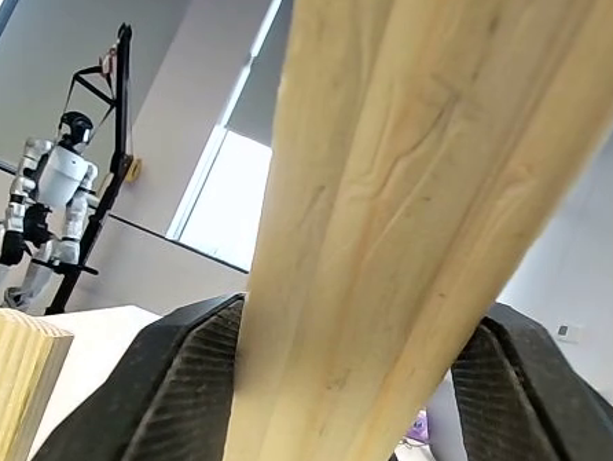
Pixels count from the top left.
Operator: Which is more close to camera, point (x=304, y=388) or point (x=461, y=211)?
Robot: I'd say point (x=461, y=211).
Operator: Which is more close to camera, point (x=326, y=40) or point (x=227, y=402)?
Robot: I'd say point (x=326, y=40).
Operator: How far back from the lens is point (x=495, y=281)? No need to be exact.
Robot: It's about 67 mm away.
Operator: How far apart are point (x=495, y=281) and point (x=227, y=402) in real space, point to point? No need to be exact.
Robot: About 56 mm, straight-line.
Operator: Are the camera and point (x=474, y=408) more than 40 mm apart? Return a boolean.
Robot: True
